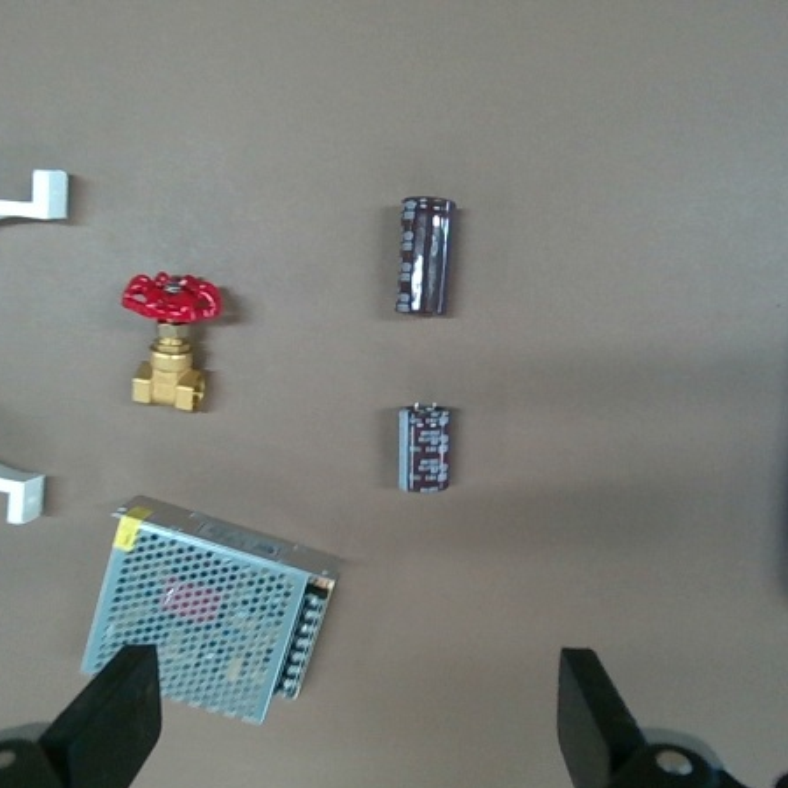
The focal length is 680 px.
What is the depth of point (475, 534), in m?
0.42
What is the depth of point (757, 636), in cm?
43.1
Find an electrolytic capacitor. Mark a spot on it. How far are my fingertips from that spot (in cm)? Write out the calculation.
Where the fingertips would meet: pixel (358, 684), depth: about 16.4 cm
Electrolytic capacitor: pixel (424, 219), depth: about 35.8 cm
Ahead = object depth - fingertip depth = 35.8 - 16.4 = 19.4 cm
Right of the fingertips: about 2.3 cm
Down from the fingertips: about -17.2 cm
Distance = sqrt(ahead^2 + right^2 + down^2) = sqrt(19.4^2 + 2.3^2 + (-17.2)^2) = 26.0 cm
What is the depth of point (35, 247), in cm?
38.6
